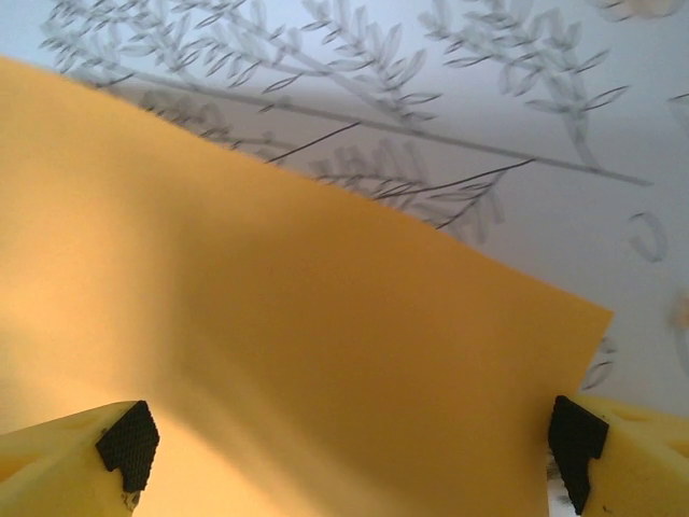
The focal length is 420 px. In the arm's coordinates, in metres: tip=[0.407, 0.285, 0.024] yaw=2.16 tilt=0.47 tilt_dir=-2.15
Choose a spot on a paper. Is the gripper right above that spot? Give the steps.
Paper: at (393, 377)
Spot straight below the gripper: (359, 405)
Gap right in the picture ≈ 0.008 m
Gap up in the picture ≈ 0.007 m
Picture right, in the arm's axes = (cos(yaw), sin(yaw)) = (cos(2.16), sin(2.16)) = (-0.556, 0.831)
Picture up, in the arm's axes = (-sin(yaw), cos(yaw)) = (-0.831, -0.556)
Move = gap right × picture right + gap up × picture up = 0.008 × (-0.556, 0.831) + 0.007 × (-0.831, -0.556) = (-0.010, 0.003) m
New position = tip + move = (0.407, 0.285) + (-0.010, 0.003) = (0.397, 0.288) m
Length of the move = √((-0.010)² + 0.003²) = 0.010 m
Lined up (within 0.02 m)? 0.010 < 0.02, so yes
